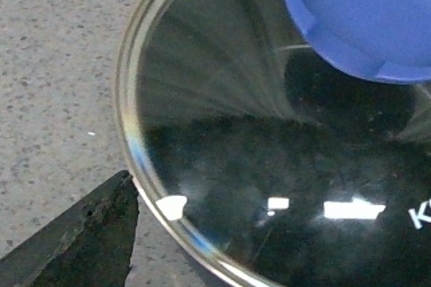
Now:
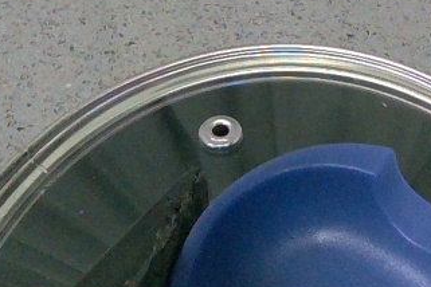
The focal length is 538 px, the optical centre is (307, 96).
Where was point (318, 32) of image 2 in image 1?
out of view
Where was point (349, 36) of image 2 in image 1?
out of view
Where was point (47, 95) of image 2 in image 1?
out of view
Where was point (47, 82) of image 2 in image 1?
out of view
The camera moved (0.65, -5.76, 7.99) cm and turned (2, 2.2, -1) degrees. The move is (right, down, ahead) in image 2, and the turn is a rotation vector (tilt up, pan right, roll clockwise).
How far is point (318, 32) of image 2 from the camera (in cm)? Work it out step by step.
Match in image 1: out of view, so can't triangulate
Estimated depth ≈ 28.0 cm
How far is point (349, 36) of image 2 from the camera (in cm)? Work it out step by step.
Match in image 1: out of view, so can't triangulate
Estimated depth ≈ 28.3 cm
